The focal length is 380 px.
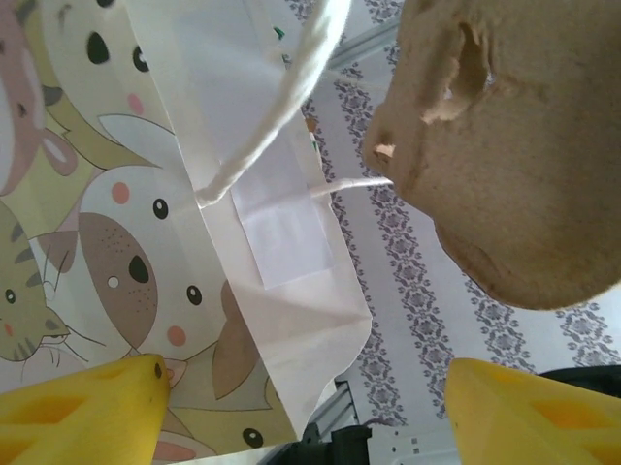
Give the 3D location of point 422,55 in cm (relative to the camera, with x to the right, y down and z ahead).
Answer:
(2.8, -4.3, 9.0)

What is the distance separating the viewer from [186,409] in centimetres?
9.9

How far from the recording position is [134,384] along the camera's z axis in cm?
7.7

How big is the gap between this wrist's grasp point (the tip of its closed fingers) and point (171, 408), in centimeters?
3.7

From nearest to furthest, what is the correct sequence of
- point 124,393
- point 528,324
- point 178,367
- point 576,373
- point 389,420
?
point 124,393 < point 178,367 < point 576,373 < point 528,324 < point 389,420

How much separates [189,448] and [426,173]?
0.094m

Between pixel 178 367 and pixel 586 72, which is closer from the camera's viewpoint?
pixel 586 72

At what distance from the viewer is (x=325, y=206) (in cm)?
17.7

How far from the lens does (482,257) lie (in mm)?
99

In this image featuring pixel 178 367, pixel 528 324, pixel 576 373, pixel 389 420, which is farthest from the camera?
pixel 389 420

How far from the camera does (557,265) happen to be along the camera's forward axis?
85 millimetres

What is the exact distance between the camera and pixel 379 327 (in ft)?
2.706

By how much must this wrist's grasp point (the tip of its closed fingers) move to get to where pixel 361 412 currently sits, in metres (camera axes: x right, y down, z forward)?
(0.124, 0.348, 0.729)

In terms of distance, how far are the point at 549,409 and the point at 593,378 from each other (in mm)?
388

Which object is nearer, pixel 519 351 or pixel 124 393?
pixel 124 393

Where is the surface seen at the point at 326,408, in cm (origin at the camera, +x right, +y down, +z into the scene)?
(4.2, 32.2, 70.9)

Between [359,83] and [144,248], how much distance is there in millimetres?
894

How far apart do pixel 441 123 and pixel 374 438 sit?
1.607 feet

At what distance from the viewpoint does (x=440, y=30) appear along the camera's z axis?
0.084 m

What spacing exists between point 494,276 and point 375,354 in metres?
0.771

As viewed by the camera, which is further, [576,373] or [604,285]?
[576,373]

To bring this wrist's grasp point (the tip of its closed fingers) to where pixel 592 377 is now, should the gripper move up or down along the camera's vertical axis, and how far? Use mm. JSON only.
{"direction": "down", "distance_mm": 102}

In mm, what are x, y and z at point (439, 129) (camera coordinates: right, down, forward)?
(31, -24, 86)

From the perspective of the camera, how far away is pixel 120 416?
7.2cm

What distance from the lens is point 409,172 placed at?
9.0 cm

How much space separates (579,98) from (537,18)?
0.018 metres

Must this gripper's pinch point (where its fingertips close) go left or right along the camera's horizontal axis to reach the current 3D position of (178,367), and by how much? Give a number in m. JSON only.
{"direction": "left", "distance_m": 0.033}
